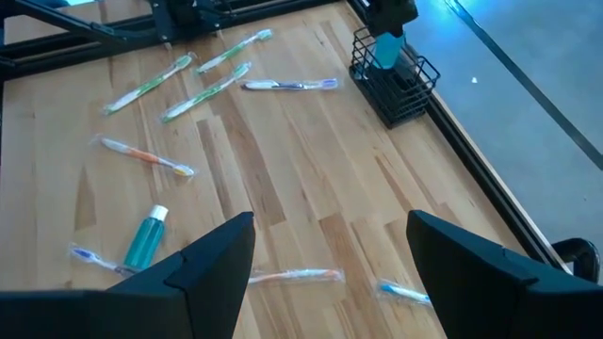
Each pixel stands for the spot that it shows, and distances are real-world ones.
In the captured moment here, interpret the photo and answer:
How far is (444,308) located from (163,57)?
2.243ft

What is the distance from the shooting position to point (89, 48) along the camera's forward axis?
605mm

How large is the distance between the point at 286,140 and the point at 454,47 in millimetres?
1824

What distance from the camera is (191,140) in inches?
20.99

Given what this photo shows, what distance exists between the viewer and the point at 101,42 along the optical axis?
590 mm

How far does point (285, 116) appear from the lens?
1.847 feet

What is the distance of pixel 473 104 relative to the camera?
1.698m

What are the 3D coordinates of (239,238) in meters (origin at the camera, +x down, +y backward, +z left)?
(0.020, -0.086, 0.019)

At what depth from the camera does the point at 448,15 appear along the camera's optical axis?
205.6cm

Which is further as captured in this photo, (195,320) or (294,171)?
(294,171)

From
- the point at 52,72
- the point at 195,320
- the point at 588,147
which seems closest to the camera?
the point at 195,320

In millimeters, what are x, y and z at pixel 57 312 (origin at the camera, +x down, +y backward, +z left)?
(16, -35, 29)

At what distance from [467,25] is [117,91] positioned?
217.7 cm

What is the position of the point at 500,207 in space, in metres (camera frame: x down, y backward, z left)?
(0.062, -0.488, -0.312)

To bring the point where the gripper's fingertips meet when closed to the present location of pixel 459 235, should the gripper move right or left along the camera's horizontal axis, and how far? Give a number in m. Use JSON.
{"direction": "right", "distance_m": 0.031}

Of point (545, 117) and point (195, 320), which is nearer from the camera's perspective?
point (195, 320)

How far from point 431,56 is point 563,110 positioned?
78.6cm

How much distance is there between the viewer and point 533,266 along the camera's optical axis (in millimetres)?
66

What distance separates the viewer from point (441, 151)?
540 mm

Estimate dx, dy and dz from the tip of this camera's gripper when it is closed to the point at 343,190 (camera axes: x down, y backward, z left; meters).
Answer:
(0.016, -0.391, -0.049)

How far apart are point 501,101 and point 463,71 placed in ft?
0.927

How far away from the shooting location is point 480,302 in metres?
0.070

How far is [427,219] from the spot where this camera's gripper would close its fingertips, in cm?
3.1

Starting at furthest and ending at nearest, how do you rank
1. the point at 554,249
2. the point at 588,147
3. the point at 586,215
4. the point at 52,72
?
the point at 588,147 → the point at 586,215 → the point at 52,72 → the point at 554,249

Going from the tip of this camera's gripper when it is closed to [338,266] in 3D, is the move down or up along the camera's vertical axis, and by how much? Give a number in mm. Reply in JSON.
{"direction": "down", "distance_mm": 124}

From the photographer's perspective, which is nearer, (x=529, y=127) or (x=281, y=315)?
(x=281, y=315)

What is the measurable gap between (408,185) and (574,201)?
4.735ft
